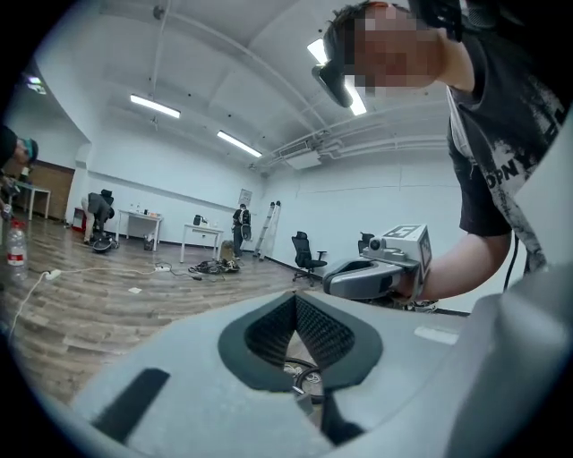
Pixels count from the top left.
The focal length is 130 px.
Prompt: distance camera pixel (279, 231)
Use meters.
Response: 4.360 m

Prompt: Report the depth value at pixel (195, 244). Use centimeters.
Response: 396.5 cm

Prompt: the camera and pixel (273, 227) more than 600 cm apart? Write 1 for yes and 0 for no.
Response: 0

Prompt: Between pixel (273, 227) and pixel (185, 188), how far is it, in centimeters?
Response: 314.0 cm

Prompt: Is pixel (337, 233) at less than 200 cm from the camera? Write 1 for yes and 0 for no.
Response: 0

